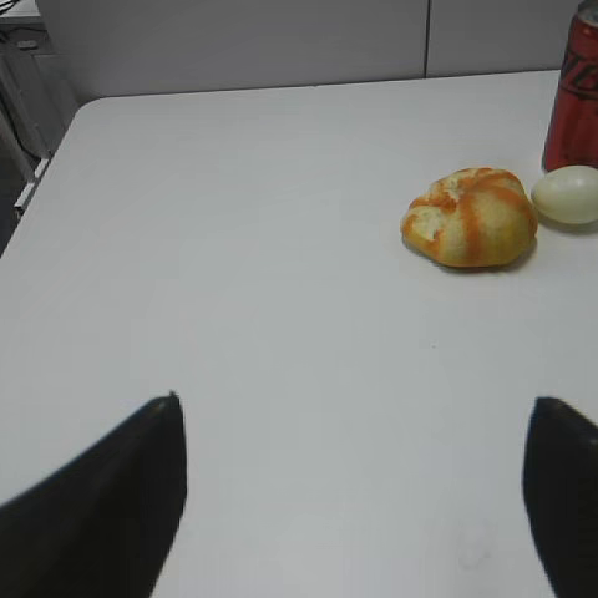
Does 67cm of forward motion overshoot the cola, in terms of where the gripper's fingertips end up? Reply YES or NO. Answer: YES
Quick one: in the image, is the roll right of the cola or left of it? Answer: left
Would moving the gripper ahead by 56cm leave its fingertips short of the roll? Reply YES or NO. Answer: NO
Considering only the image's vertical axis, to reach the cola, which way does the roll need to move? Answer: up
